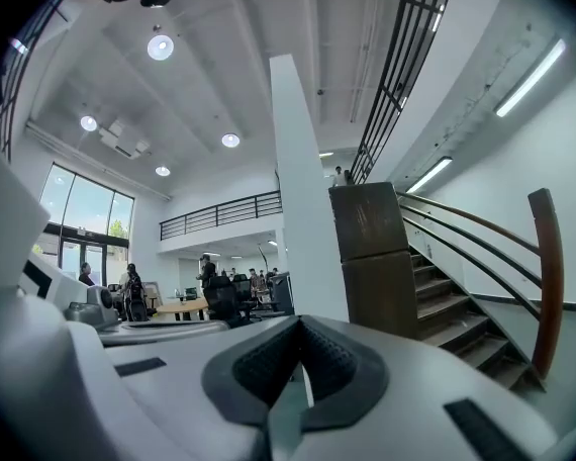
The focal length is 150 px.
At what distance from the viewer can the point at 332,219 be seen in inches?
11.08

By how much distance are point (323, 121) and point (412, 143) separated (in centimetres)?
411.6

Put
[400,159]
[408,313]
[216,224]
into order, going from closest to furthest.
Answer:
[408,313] → [400,159] → [216,224]

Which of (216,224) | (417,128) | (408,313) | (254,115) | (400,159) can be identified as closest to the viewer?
(408,313)

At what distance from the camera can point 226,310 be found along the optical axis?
2.041m

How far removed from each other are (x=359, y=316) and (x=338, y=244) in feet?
0.455

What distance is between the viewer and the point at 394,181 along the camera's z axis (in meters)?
2.337

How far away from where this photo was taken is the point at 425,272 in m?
1.268

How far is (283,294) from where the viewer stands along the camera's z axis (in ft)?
7.905

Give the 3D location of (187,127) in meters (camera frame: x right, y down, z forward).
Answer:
(-3.159, -3.210, 3.904)

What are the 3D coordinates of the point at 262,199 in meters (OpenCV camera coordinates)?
(-0.837, -0.999, 4.906)

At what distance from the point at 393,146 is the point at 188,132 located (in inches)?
220.33

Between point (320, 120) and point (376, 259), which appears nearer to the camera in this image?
point (376, 259)

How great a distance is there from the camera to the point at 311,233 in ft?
0.935

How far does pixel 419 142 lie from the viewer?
132.3 centimetres

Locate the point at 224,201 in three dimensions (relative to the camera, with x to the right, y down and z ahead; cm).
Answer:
(-222.0, -102.2, 519.6)

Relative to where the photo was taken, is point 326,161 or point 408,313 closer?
point 408,313

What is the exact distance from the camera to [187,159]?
16.680 ft

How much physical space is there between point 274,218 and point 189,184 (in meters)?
4.099

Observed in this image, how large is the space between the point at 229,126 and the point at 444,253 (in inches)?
258.22

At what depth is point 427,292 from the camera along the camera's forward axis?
1052 mm

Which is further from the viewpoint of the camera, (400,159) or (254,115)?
(254,115)

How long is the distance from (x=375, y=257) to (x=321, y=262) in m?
0.100
